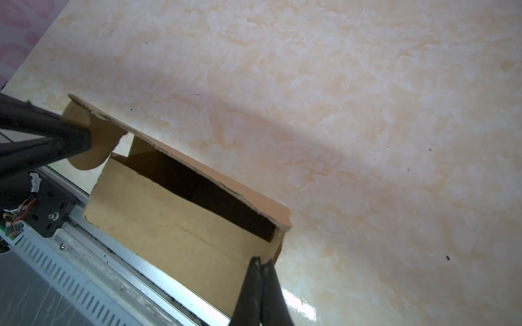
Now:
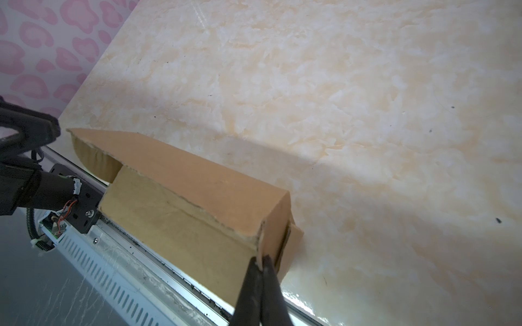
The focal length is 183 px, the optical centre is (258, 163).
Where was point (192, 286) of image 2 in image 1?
[172, 298]
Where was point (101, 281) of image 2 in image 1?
[70, 290]
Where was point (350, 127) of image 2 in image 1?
[338, 155]
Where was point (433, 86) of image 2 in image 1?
[417, 125]
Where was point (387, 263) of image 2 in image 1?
[355, 288]
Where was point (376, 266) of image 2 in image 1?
[347, 290]
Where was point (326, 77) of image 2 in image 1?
[321, 96]
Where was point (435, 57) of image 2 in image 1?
[423, 96]
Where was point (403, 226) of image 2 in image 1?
[373, 256]
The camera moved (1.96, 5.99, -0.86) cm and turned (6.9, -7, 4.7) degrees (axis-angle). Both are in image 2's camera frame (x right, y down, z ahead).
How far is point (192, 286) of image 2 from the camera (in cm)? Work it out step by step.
Same point in image 1: (172, 298)
Lens distortion: small, but non-square pixels can throw off triangulation
Depth ≈ 26.6 cm
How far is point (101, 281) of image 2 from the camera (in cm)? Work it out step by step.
Same point in image 1: (70, 290)
Lens distortion: small, but non-square pixels can throw off triangulation
Depth ≈ 29.9 cm
